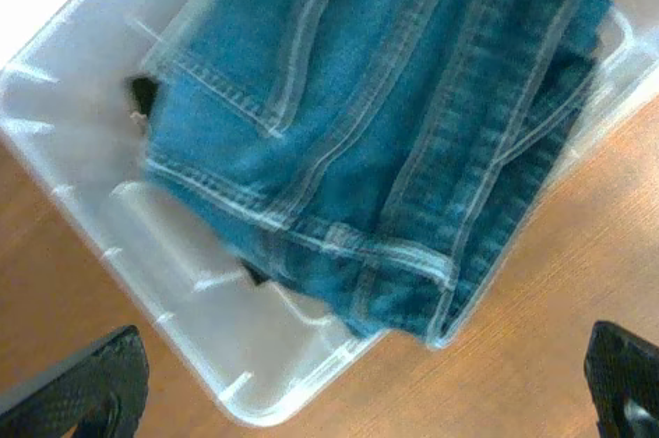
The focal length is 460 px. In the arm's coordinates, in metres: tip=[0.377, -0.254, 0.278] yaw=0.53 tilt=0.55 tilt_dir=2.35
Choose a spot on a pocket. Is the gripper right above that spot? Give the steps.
Pocket: pixel (239, 35)
Going straight down, the gripper lands at: (404, 278)
Gap right in the image ≈ -0.097 m
Gap up in the image ≈ 0.131 m
Image right, in the arm's axes = (cos(yaw), sin(yaw)) = (cos(0.53), sin(0.53)) = (0.863, 0.506)
Image up, in the arm's axes = (-sin(yaw), cos(yaw)) = (-0.506, 0.863)
Move = gap right × image right + gap up × image up = -0.097 × (0.863, 0.506) + 0.131 × (-0.506, 0.863) = (-0.150, 0.064) m
New position = tip + move = (0.377, -0.254) + (-0.150, 0.064) = (0.227, -0.190) m
Distance to move = √((-0.150)² + 0.064²) = 0.163 m
Lined up (within 0.02 m)? 0.163 ≥ 0.02, so no
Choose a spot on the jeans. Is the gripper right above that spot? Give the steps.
Jeans: pixel (373, 66)
Going straight down, the gripper lands at: (404, 278)
Gap right in the image ≈ -0.018 m
Gap up in the image ≈ 0.106 m
Image right, in the arm's axes = (cos(yaw), sin(yaw)) = (cos(0.53), sin(0.53)) = (0.863, 0.506)
Image up, in the arm's axes = (-sin(yaw), cos(yaw)) = (-0.506, 0.863)
Move = gap right × image right + gap up × image up = -0.018 × (0.863, 0.506) + 0.106 × (-0.506, 0.863) = (-0.069, 0.082) m
New position = tip + move = (0.377, -0.254) + (-0.069, 0.082) = (0.308, -0.172) m
Distance to move = √((-0.069)² + 0.082²) = 0.107 m
Lined up (within 0.02 m)? 0.107 ≥ 0.02, so no
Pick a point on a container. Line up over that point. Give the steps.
Container: pixel (264, 346)
Going straight down, the gripper lands at: (404, 278)
Gap right in the image ≈ -0.102 m
Gap up in the image ≈ -0.061 m
Image right, in the arm's axes = (cos(yaw), sin(yaw)) = (cos(0.53), sin(0.53)) = (0.863, 0.506)
Image up, in the arm's axes = (-sin(yaw), cos(yaw)) = (-0.506, 0.863)
Move = gap right × image right + gap up × image up = -0.102 × (0.863, 0.506) + (-0.061) × (-0.506, 0.863) = (-0.057, -0.104) m
New position = tip + move = (0.377, -0.254) + (-0.057, -0.104) = (0.320, -0.358) m
Distance to move = √((-0.057)² + (-0.104)²) = 0.119 m
Lined up already (within 0.02 m)? 0.119 ≥ 0.02, so no
